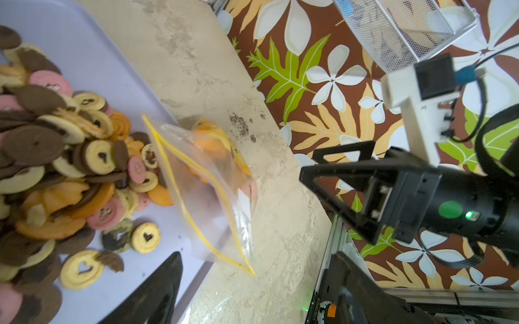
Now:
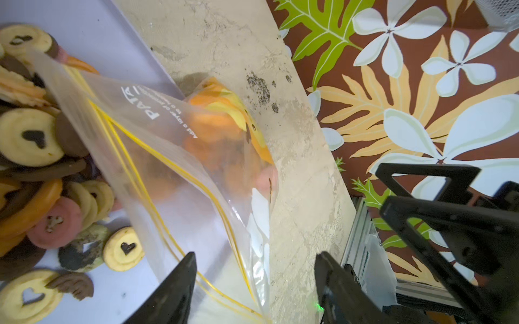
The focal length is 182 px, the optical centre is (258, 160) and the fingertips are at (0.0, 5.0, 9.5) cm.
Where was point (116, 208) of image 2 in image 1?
[139, 209]
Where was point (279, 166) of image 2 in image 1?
[258, 183]
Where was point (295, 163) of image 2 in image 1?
[272, 181]
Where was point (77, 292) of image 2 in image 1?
[114, 266]
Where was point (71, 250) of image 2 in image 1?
[110, 237]
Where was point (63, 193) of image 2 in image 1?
[114, 193]
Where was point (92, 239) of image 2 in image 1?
[123, 230]
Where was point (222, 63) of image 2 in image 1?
[210, 108]
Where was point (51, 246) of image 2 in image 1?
[104, 227]
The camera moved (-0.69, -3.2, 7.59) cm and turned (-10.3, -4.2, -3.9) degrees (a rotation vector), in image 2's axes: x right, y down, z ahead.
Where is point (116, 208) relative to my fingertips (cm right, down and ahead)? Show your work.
Match in image 1: (139, 209)
Lens distortion: small
Corrected for the turn = (139, 209) rotated by (10.3, 4.2, 3.9) degrees = (158, 167)
Parallax in x = 158 - 116 = 42 px
Pixels from centre = 158 - 258 = -100 px
Depth = (focal length * move right - pixels from centre * move ahead) / parallax = (182 * (-0.69) - (-100) * 7.59) / 42 = (-125.58 - (-759)) / 42 = 633.42 / 42 = 15.1 cm
Right of the camera ≈ -11.8 cm
Down from the camera ≈ 3.7 cm
From the fingertips = (right, down, depth) - fingertips = (-11.8, 3.7, 15.1) - (0.0, 5.0, 9.5) = (-11.8, -1.3, 5.6) cm
Between the fingers? no
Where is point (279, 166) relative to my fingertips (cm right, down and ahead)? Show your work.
Match in image 1: (258, 183)
Lens distortion: small, but non-square pixels can throw off triangulation
Depth by eye ≈ 31.4 cm
Right of the camera = (x - centre x) * depth / focal length = (279 - 258) * 31.4 / 182 = 3.6 cm
Down from the camera = (y - centre y) * depth / focal length = (166 - 160) * 31.4 / 182 = 1.0 cm
From the fingertips = (right, down, depth) - fingertips = (3.6, 1.0, 31.4) - (0.0, 5.0, 9.5) = (3.6, -4.0, 21.9) cm
Between the fingers? no
